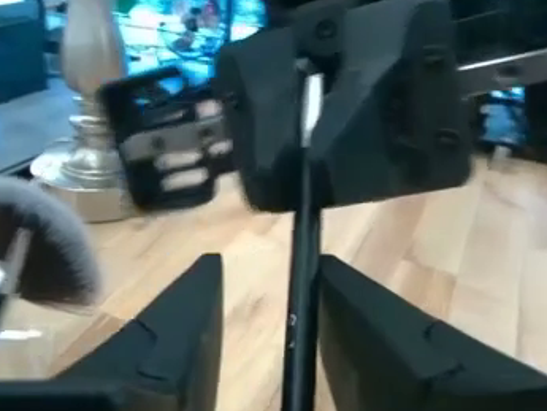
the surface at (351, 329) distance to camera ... 3.3 in
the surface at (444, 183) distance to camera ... 6.1 in
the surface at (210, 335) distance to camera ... 3.1 in
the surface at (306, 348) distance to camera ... 3.7 in
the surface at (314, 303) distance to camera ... 4.0 in
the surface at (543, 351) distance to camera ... 13.8 in
